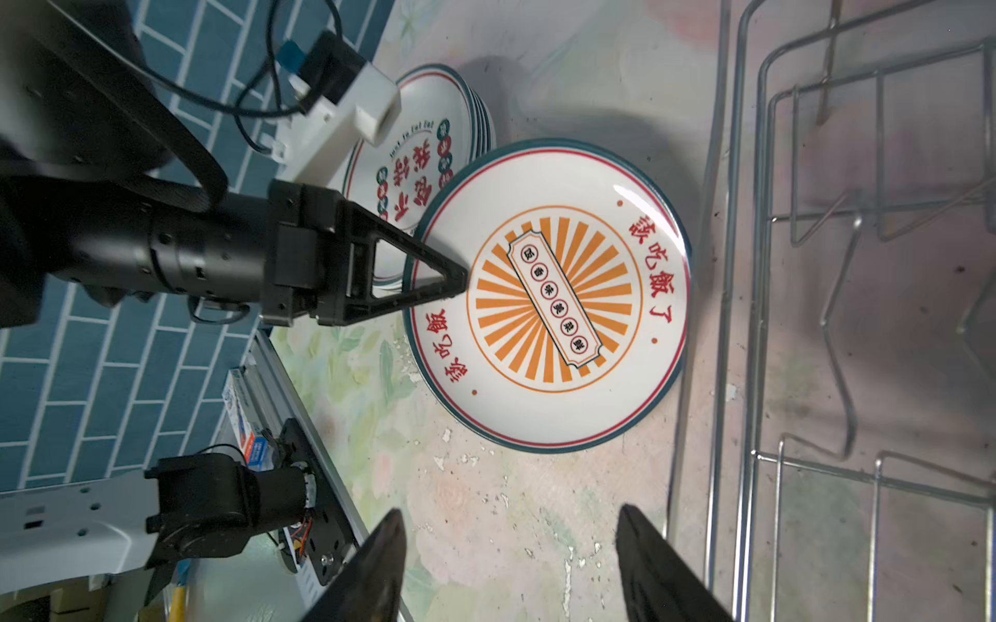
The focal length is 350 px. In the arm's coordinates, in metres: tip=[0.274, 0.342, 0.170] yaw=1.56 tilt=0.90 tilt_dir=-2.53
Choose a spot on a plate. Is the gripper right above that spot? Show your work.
Plate: pixel (548, 357)
Spot straight below the gripper: (651, 459)
Error right in the image ≈ -0.044 m
Error up in the image ≈ 0.059 m
Image right, in the arm's axes = (cos(yaw), sin(yaw)) = (cos(1.56), sin(1.56)) = (0.011, 1.000)
Image up, in the arm's axes = (-sin(yaw), cos(yaw)) = (-1.000, 0.011)
Move = error right * image right + error up * image up = -0.044 * (0.011, 1.000) + 0.059 * (-1.000, 0.011) = (-0.059, -0.043) m
New position = tip + move = (0.274, 0.342) + (-0.059, -0.043) = (0.215, 0.299) m
Length of the move = sqrt((-0.059)^2 + (-0.043)^2) = 0.073 m
Lined up (within 0.02 m)? 0.073 >= 0.02, so no
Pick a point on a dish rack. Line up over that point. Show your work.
Dish rack: pixel (862, 210)
Spot straight below the gripper: (651, 459)
Error right in the image ≈ 0.115 m
Error up in the image ≈ 0.121 m
Image right, in the arm's axes = (cos(yaw), sin(yaw)) = (cos(1.56), sin(1.56)) = (0.011, 1.000)
Image up, in the arm's axes = (-sin(yaw), cos(yaw)) = (-1.000, 0.011)
Move = error right * image right + error up * image up = 0.115 * (0.011, 1.000) + 0.121 * (-1.000, 0.011) = (-0.120, 0.116) m
New position = tip + move = (0.274, 0.342) + (-0.120, 0.116) = (0.154, 0.458) m
Length of the move = sqrt((-0.120)^2 + 0.116^2) = 0.167 m
Lined up before the move (within 0.02 m)? 0.167 >= 0.02, so no
